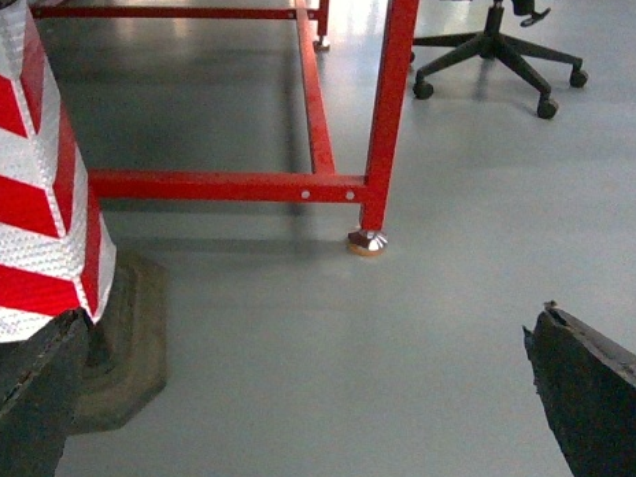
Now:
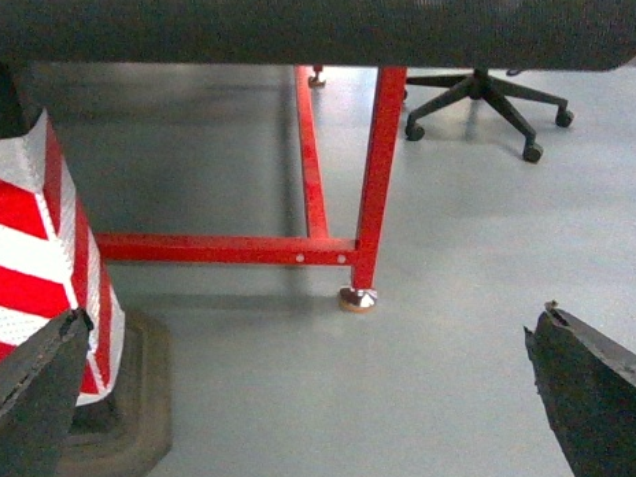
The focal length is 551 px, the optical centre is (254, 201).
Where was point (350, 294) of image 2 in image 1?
[358, 236]
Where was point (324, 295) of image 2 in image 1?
[330, 239]
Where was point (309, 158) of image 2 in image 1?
[313, 104]
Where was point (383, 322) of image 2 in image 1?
[393, 266]
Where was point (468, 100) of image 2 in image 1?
[478, 59]
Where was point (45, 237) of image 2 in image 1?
[24, 134]
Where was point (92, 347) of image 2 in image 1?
[78, 268]
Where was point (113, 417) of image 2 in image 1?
[102, 351]
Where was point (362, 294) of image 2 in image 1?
[371, 236]
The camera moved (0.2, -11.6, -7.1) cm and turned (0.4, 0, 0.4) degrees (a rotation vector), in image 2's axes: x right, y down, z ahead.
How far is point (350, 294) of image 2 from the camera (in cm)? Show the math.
In image 1: (358, 236)
Lens distortion: small
Corrected for the turn = (358, 236) rotated by (-0.4, 0, -0.4) degrees = (358, 239)
Disparity in y = 239 − 294 = -55 px
Pixels from centre = 239 − 201 = 38 px
Depth = (focal length × move down − pixels from centre × move ahead) / disparity = (551 × (-11.6) − 38 × (-7.1)) / (-55) = (-6391.6 − (-269.8)) / (-55) = -6121.8 / (-55) = 111.3 cm
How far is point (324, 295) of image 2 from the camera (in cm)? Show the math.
In image 1: (330, 239)
Lens distortion: small
Corrected for the turn = (330, 239) rotated by (-0.4, 0, -0.4) degrees = (330, 242)
Disparity in y = 242 − 295 = -53 px
Pixels from centre = 242 − 201 = 41 px
Depth = (focal length × move down − pixels from centre × move ahead) / disparity = (551 × (-11.6) − 41 × (-7.1)) / (-53) = (-6391.6 − (-291.1)) / (-53) = -6100.5 / (-53) = 115.1 cm
